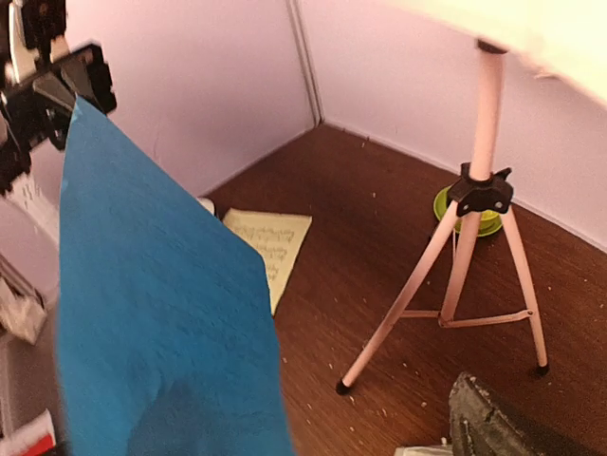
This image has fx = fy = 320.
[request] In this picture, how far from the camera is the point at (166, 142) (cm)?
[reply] around 75.7 centimetres
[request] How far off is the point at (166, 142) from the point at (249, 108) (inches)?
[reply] around 10.1 inches
